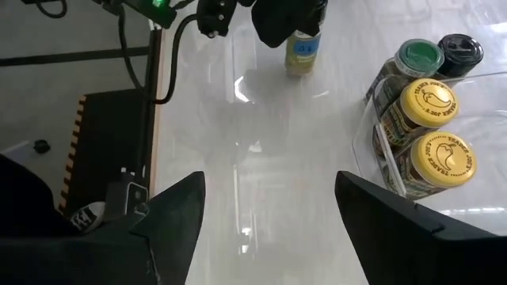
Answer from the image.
To align with the gripper, the green-lidded jar @ (416, 62) must be shifted in the image frame to the left.
To be horizontally centred in the photo, the black-lidded jar @ (462, 48) would need to move left.
Toward the black-lidded jar @ (462, 48), the yellow-lidded spice jar @ (423, 110) must move in the image in this vertical direction: up.
the on-screen vertical direction for getting the black-lidded jar @ (462, 48) to the yellow lid @ (444, 162) is down
In image terms, the vertical direction the green-lidded jar @ (416, 62) must move to reach the yellow lid @ (444, 162) is down.
On the horizontal axis of the image, the gripper is positioned relative to the yellow lid @ (444, 162) on the left.
In image coordinates, the yellow-lidded spice jar @ (423, 110) lies on the following side of the gripper: right.
